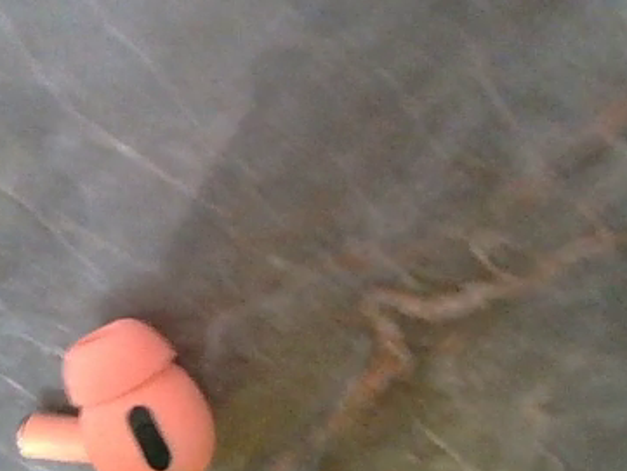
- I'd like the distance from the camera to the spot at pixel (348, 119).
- about 67 mm
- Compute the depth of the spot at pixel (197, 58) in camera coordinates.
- about 67 mm
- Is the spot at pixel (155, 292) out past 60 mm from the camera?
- yes
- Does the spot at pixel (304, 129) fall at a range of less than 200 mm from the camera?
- yes
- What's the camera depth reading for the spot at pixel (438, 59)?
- about 64 mm
